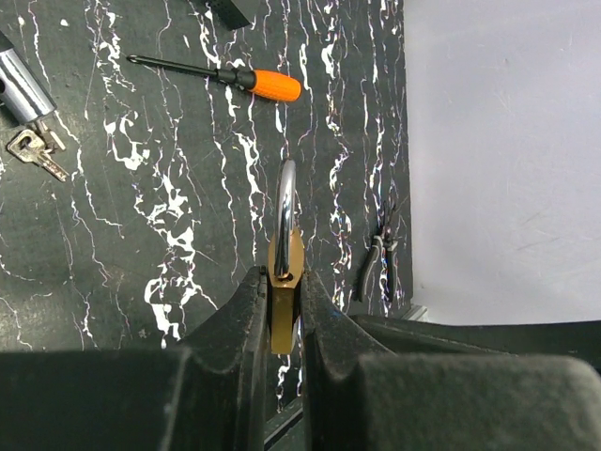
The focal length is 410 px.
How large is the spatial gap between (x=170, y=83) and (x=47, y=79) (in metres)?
0.10

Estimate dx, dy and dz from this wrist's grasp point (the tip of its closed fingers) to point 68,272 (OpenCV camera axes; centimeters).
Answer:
(-16.0, 1.5, 13.5)

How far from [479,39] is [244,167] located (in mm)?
480

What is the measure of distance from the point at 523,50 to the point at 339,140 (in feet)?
1.09

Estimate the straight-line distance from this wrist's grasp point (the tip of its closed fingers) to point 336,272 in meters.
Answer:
0.42

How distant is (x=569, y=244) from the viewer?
0.64 metres

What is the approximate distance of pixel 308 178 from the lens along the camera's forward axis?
1.646ft

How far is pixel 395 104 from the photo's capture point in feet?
2.23

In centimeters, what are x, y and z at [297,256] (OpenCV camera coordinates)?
(-0.1, 1.1, 14.5)

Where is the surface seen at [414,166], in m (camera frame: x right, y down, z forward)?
(0.210, -0.108, 0.755)

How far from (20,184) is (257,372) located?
248 millimetres

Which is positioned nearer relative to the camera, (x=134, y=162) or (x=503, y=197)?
(x=134, y=162)

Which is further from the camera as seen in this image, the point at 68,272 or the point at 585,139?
the point at 585,139

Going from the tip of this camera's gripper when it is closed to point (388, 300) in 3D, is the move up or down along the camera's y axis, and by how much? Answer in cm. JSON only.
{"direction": "down", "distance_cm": 10.9}

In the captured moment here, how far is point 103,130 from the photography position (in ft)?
0.98

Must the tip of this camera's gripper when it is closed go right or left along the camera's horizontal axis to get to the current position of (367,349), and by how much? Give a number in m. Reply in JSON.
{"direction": "right", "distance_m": 0.019}

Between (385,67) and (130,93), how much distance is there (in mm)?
448

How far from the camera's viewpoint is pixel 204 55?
366 millimetres

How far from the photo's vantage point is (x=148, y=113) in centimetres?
32.7

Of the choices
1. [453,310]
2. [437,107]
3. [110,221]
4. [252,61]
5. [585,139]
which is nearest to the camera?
[110,221]

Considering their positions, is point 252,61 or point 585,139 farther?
point 585,139

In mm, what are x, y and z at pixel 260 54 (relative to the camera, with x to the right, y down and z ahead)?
(-42, -177, 423)

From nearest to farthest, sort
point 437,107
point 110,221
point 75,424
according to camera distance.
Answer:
point 75,424
point 110,221
point 437,107

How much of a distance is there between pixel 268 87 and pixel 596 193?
0.52 meters

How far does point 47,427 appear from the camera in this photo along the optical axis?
0.097ft

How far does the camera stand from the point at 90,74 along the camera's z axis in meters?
0.29

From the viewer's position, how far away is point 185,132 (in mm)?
356
